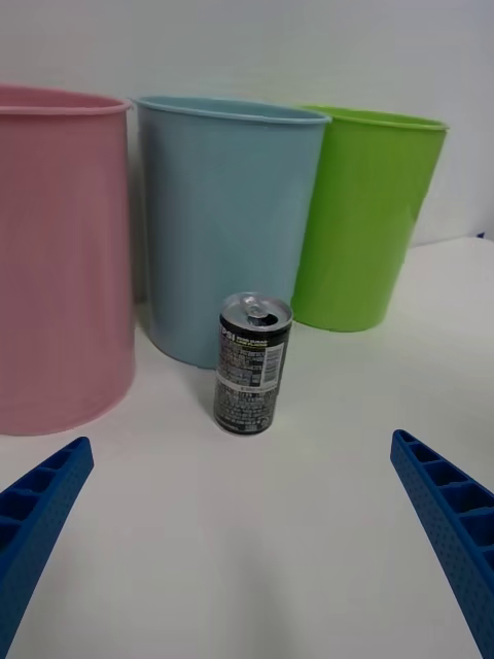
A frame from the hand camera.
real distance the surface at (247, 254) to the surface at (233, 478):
17 centimeters
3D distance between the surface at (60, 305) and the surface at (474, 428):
34 centimeters
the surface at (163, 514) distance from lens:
26 centimeters
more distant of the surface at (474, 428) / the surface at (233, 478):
the surface at (474, 428)
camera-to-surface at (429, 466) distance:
12 centimeters
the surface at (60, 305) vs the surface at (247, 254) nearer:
the surface at (60, 305)
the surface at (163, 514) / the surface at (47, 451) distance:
10 centimeters
